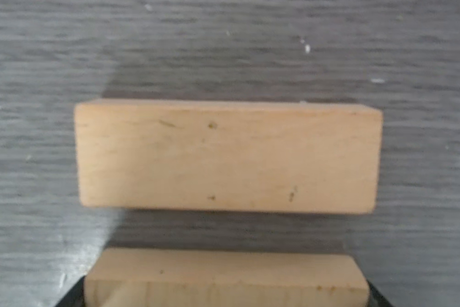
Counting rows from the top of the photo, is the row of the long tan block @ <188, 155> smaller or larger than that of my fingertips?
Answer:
smaller
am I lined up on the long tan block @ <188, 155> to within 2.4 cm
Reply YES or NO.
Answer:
NO
